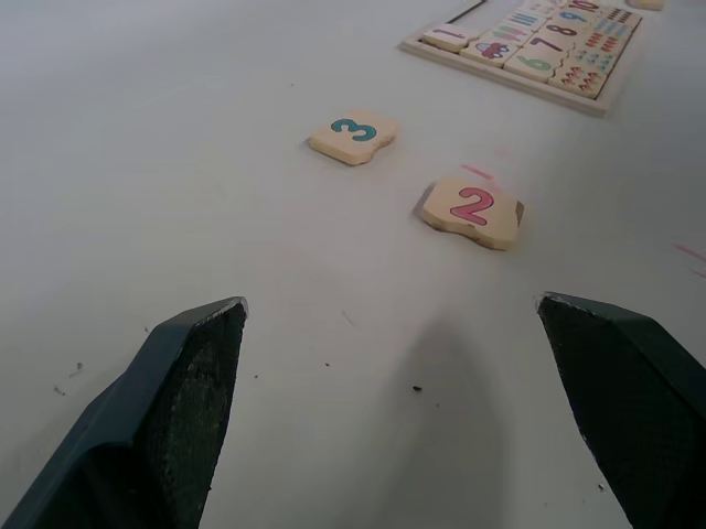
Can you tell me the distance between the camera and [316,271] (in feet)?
0.51

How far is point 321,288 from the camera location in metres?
0.15

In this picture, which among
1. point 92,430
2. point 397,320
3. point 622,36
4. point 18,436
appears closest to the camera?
point 92,430

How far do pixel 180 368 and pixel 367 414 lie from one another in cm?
6.6

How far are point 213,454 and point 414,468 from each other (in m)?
0.06

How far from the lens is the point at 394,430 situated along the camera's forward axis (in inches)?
4.62

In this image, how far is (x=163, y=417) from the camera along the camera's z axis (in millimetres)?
61

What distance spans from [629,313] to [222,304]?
0.08m

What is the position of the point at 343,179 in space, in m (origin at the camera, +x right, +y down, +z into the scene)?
(-0.004, -0.038, 0.197)

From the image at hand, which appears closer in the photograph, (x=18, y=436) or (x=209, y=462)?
(x=209, y=462)

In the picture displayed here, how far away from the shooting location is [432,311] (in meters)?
0.15

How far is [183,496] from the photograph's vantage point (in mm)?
65

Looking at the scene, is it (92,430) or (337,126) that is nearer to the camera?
(92,430)

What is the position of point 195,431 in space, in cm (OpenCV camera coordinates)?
(-2.6, 2.8, 7.1)

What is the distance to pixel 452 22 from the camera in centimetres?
34.8

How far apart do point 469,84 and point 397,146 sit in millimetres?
91

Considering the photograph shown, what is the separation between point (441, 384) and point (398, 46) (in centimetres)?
25.9

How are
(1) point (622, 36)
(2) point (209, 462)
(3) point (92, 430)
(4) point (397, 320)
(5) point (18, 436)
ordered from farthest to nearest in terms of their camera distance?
(1) point (622, 36)
(4) point (397, 320)
(5) point (18, 436)
(2) point (209, 462)
(3) point (92, 430)

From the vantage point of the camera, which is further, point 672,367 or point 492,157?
point 492,157

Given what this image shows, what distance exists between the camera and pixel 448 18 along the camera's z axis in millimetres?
351

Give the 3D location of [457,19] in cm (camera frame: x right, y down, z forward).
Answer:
(8.6, -20.2, 35.6)

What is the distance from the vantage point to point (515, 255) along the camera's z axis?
17.1 centimetres
